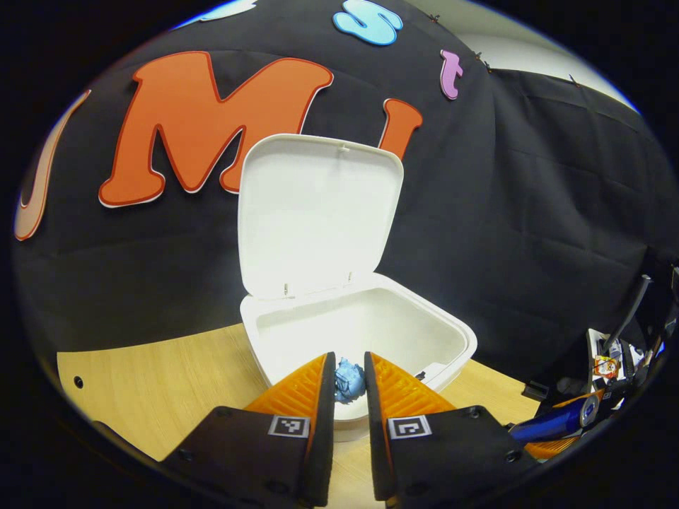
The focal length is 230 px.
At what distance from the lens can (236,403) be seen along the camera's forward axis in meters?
0.305

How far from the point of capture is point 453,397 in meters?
0.380

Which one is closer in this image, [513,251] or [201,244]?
[201,244]

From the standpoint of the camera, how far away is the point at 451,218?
2.354ft

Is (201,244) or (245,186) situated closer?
(245,186)

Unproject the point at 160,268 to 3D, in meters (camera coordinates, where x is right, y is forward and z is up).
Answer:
(-0.339, 0.328, -0.027)

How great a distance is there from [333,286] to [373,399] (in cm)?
26.3

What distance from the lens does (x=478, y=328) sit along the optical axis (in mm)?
721

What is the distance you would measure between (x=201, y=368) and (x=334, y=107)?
0.685 meters

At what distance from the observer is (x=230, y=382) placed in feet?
1.142

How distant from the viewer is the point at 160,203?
0.922 feet

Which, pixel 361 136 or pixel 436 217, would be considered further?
pixel 436 217

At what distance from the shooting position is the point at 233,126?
0.954ft

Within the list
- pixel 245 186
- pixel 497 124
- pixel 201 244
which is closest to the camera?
pixel 245 186

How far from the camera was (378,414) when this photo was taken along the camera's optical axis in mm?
70

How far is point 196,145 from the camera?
26.8cm

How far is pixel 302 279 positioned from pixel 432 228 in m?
0.594

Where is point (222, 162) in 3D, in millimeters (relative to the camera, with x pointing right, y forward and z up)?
(-206, 329, 182)

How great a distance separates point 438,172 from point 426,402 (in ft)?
2.583

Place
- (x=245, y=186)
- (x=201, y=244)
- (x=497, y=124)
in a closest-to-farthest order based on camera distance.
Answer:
(x=245, y=186) < (x=201, y=244) < (x=497, y=124)

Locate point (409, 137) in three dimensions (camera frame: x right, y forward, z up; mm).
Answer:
(196, 549, 384)

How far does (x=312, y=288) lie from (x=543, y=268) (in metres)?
0.765

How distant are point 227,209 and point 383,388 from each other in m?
0.408
